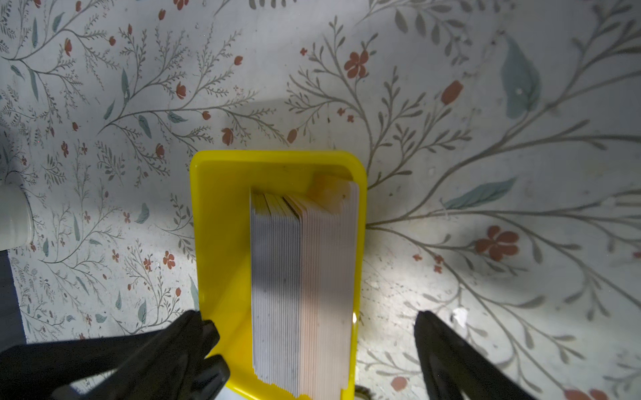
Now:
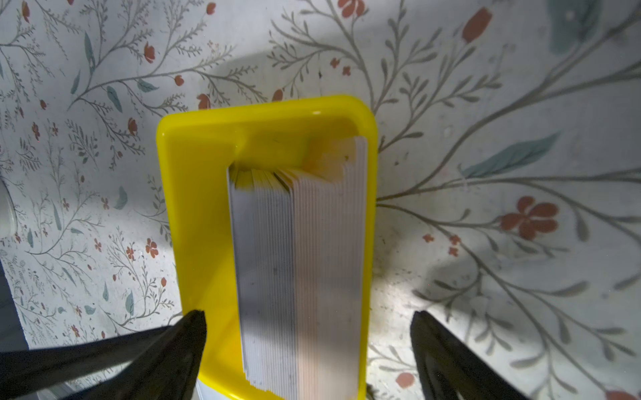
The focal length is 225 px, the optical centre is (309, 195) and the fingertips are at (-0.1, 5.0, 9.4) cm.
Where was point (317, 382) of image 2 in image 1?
[316, 374]
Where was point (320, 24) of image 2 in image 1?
[329, 81]
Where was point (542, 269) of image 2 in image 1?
[508, 285]
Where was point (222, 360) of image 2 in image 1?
[230, 359]
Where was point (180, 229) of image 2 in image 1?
[204, 242]
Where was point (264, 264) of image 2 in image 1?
[276, 275]
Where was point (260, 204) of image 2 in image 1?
[275, 227]
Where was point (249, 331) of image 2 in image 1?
[260, 332]
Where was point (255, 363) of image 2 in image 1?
[263, 360]
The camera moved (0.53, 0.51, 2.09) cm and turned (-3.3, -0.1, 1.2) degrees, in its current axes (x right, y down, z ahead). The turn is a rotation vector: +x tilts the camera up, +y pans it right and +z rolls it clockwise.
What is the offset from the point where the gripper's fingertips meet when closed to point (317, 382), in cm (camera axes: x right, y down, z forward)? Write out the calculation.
Same point in image 1: (316, 374)
Lens distortion: small
Corrected for the turn = (316, 374) rotated by (3.3, 0.1, -1.2) degrees = (320, 354)
Parallax in y = 354 - 382 = -28 px
Pixels from centre = 354 - 195 = 159 px
Depth = (focal length * move down - pixels from centre * move ahead) / parallax = (225 * 0.51 - 159 * 2.09) / (-28) = (114.75 - 332.31) / (-28) = -217.56 / (-28) = 7.8 cm
Right of the camera ~ 0.3 cm
Down from the camera ~ 6.1 cm
From the fingertips = (right, down, depth) - fingertips = (0.3, 6.1, 7.8) - (-0.1, 5.0, 9.4) = (0.4, 1.1, -1.6) cm
Would the fingertips close on that exact spot? yes
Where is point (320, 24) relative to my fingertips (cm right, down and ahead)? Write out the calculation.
Same point in image 1: (329, 81)
Lens distortion: small
Corrected for the turn = (329, 81) rotated by (3.3, 0.1, -1.2) degrees = (327, 64)
Parallax in y = 64 - 24 = 40 px
Pixels from centre = 64 - 195 = -131 px
Depth = (focal length * move down - pixels from centre * move ahead) / parallax = (225 * 0.51 - (-131) * 2.09) / 40 = (114.75 - (-273.79)) / 40 = 388.54 / 40 = 9.7 cm
Right of the camera ~ 0.5 cm
Down from the camera ~ -6.9 cm
From the fingertips = (right, down, depth) - fingertips = (0.5, -6.9, 9.7) - (-0.1, 5.0, 9.4) = (0.6, -11.9, 0.3) cm
Would the fingertips close on that exact spot? no
